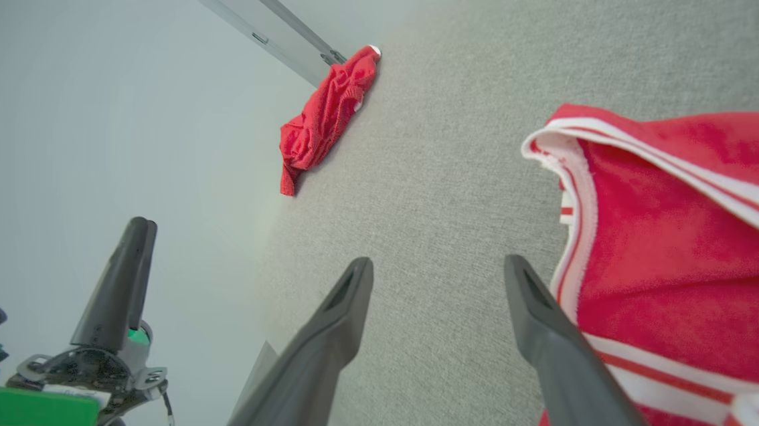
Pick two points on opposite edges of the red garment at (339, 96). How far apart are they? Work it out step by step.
Physical span ≈ 21.1 cm
Endpoints: (283, 166), (378, 49)
Span in pixels = √((378 − 283)² + (166 − 49)²) = 151 px
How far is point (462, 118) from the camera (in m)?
0.274
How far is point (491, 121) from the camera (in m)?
0.250
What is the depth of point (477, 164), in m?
0.244
